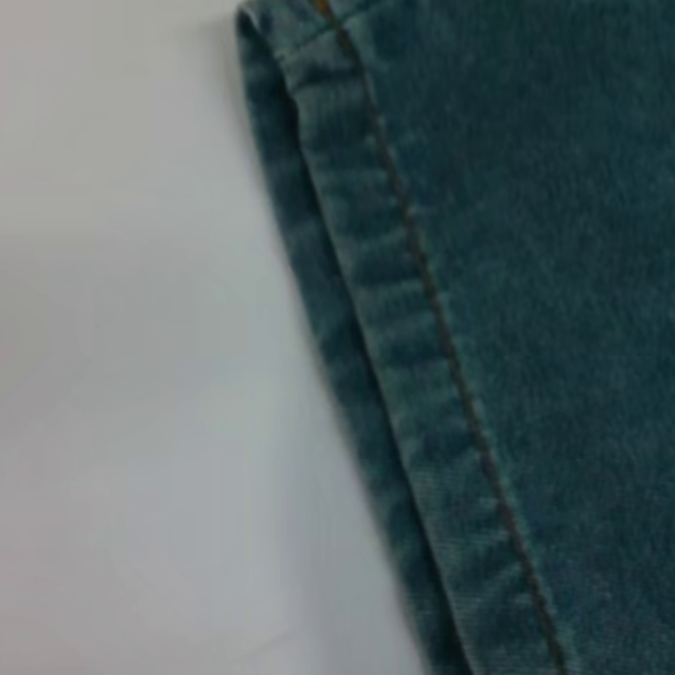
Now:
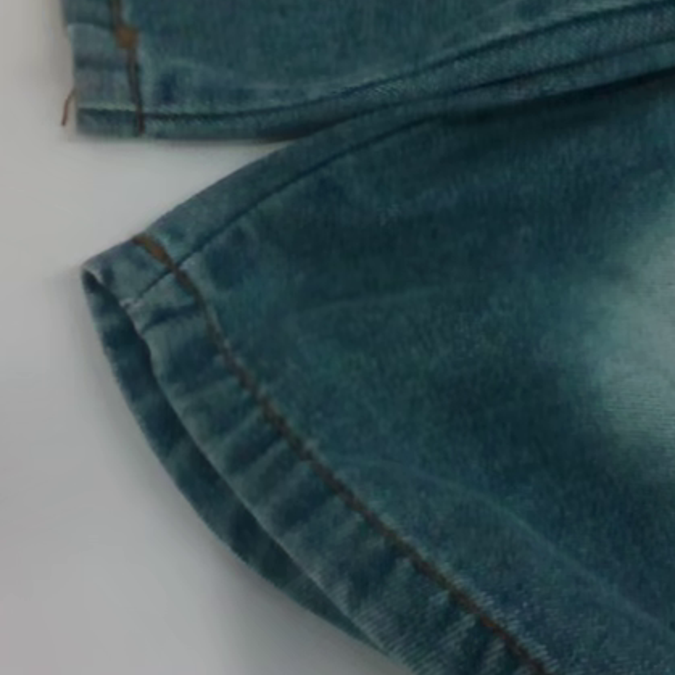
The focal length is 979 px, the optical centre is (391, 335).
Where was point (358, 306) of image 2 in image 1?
[531, 97]
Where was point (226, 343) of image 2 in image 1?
[380, 121]
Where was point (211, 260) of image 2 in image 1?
[376, 23]
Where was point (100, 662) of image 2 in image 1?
[209, 448]
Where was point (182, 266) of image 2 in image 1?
[345, 24]
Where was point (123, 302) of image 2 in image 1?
[277, 52]
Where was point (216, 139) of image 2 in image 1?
out of view
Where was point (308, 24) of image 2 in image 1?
out of view
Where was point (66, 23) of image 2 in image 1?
out of view
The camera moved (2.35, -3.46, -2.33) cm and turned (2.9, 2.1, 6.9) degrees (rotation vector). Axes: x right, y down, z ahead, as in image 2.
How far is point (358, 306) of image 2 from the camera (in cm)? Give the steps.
In image 1: (531, 97)
Lens distortion: small
Without the rotation = (531, 97) rotated by (-2.9, -2.1, -6.9) degrees = (467, 137)
Parallax in y = 137 − 306 = -169 px
Pixels from centre = 137 − 335 = -198 px
Depth = (focal length × move down − pixels from centre × move ahead) / parallax = (979 × (-3.46) − (-198) × (-2.33)) / (-169) = (-3387.34 − 461.34) / (-169) = -3848.68 / (-169) = 22.8 cm
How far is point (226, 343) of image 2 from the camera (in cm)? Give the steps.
In image 1: (380, 121)
Lens distortion: small
Without the rotation = (380, 121) rotated by (-2.9, -2.1, -6.9) degrees = (322, 177)
Parallax in y = 177 − 343 = -166 px
Pixels from centre = 177 − 335 = -158 px
Depth = (focal length × move down − pixels from centre × move ahead) / parallax = (979 × (-3.46) − (-158) × (-2.33)) / (-166) = (-3387.34 − 368.14) / (-166) = -3755.48 / (-166) = 22.6 cm
